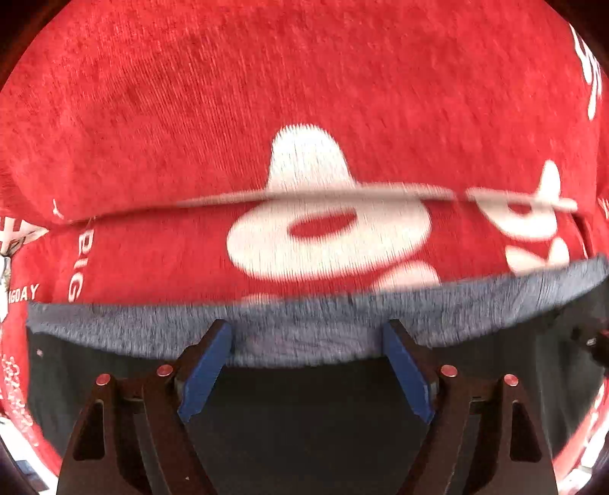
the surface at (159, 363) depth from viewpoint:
10.2 centimeters
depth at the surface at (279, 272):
14.0 centimeters
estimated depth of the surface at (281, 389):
9.8 centimeters
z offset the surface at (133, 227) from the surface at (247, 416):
6.9 centimeters
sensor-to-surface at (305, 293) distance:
13.4 centimeters
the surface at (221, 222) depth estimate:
15.6 centimeters
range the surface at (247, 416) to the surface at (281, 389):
2.4 centimeters
